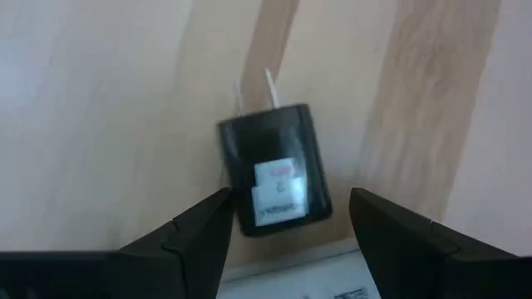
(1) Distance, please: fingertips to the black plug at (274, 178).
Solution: It measures 0.031 meters.
